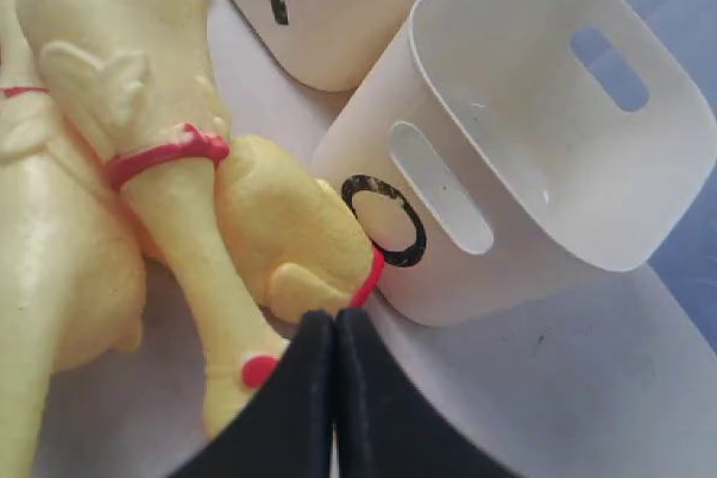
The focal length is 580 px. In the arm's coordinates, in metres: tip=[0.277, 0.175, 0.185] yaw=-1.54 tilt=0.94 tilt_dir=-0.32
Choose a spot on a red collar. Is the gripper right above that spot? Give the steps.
Red collar: pixel (202, 144)
Where the gripper would land: (144, 450)
Error right in the picture ≈ -0.014 m (measured in the arm's xy plane; from this camera angle, the point appears right of the landing spot)
Error up in the picture ≈ 0.108 m
Picture right, in the arm's axes = (cos(yaw), sin(yaw)) = (cos(-1.54), sin(-1.54)) = (0.031, -1.000)
Picture up, in the arm's axes = (-sin(yaw), cos(yaw)) = (1.000, 0.031)
Move = error right · picture right + error up · picture up = -0.014 · (0.031, -1.000) + 0.108 · (1.000, 0.031) = (0.108, 0.017) m
Target = tip + move = (0.277, 0.175) + (0.108, 0.017) = (0.385, 0.192) m
Length of the move = √(0.108² + 0.017²) = 0.109 m
Lined up (within 0.02 m)? 0.109 ≥ 0.02, so no
